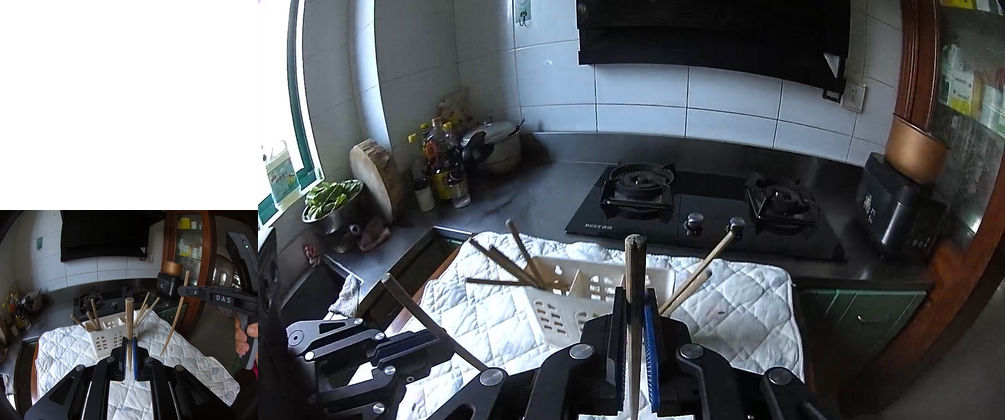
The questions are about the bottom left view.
distance from the white utensil holder at (111,337) to the quilted cloth at (185,360) is roughly 12.7 inches
When point (148,374) and the quilted cloth at (185,360) are compared by distance to the camera, the closer is point (148,374).
The 3D distance between point (138,258) and point (166,354) comes to 41.2 inches.
The estimated depth of the white utensil holder at (111,337) from the camera is 12.7 inches.
